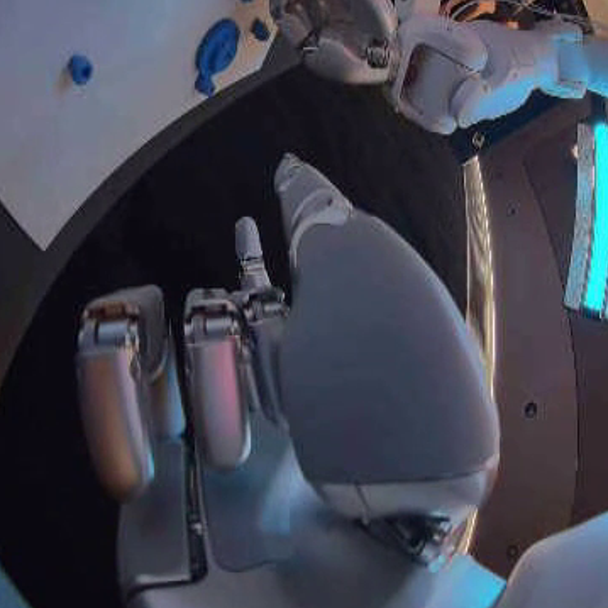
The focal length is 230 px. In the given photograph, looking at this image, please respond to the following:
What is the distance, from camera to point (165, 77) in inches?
6.22

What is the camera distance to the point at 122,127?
0.509 feet

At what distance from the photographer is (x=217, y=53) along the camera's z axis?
17.9 centimetres

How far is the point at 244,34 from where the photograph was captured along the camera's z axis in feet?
0.677

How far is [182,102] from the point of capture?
8.45 inches

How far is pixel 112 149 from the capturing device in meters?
0.162

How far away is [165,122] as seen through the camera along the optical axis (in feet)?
0.703

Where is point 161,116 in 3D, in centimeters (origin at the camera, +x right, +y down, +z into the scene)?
(-16.8, -16.9, 19.9)

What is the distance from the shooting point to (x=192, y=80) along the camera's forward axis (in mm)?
198

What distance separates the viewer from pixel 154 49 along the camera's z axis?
0.395 ft
